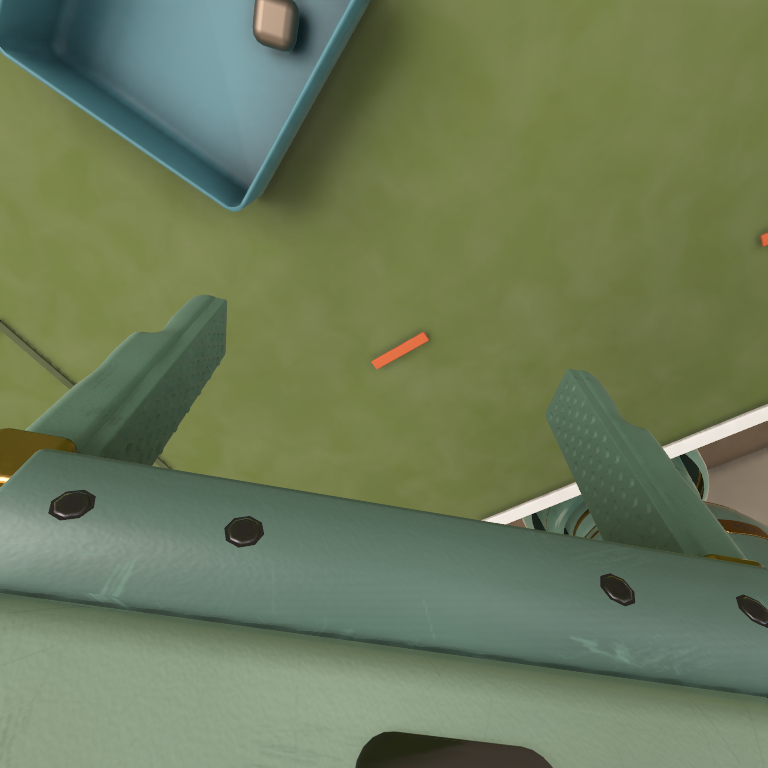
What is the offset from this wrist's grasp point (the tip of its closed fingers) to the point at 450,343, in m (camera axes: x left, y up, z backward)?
(-0.056, 0.029, -0.264)

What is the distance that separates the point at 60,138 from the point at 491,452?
453 mm

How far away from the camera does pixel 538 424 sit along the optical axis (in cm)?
46.1

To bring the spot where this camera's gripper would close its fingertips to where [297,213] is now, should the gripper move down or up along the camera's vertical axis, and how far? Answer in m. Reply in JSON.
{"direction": "up", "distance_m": 0.126}

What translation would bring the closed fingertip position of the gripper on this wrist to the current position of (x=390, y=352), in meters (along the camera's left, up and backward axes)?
(-0.002, 0.021, -0.265)

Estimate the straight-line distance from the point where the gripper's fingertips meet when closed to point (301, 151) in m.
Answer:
0.255

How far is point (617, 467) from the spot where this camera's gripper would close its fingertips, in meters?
0.072

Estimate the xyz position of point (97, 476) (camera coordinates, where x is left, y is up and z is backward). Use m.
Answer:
(0.037, -0.012, -0.060)

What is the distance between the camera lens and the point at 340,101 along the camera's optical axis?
32.1 centimetres

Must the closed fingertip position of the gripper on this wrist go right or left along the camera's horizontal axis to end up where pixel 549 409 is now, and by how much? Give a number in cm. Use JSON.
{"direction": "right", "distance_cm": 5.3}

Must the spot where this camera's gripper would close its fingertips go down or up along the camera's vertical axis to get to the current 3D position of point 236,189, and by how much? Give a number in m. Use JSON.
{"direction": "up", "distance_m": 0.135}

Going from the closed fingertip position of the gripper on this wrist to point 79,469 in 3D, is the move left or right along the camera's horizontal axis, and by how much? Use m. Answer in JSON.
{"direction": "left", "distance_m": 0.044}

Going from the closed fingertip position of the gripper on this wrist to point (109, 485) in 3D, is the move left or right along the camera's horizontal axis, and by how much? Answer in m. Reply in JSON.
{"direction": "left", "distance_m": 0.040}

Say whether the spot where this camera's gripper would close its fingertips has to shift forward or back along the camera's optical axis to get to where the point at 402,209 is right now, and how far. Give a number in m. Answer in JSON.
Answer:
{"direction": "forward", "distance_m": 0.205}

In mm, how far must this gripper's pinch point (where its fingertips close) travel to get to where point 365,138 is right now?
248

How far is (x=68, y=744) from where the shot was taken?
3.7cm

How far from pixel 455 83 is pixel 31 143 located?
31.0 cm

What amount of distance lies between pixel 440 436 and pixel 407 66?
1.034 feet

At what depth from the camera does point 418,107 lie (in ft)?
1.055

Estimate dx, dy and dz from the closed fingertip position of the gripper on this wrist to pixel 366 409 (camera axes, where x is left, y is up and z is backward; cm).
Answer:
(2.1, -3.3, -30.3)
